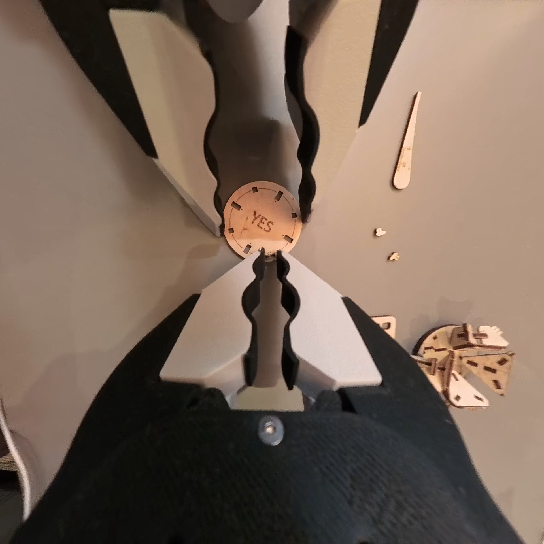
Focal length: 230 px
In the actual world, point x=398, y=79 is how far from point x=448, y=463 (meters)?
~0.198 m
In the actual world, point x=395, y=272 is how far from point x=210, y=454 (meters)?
~0.169 m
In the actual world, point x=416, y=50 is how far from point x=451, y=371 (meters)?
~0.212 m
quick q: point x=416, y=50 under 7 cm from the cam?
no
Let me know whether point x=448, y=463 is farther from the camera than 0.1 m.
no
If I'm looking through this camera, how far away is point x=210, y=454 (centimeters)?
It's 4.6 cm away.
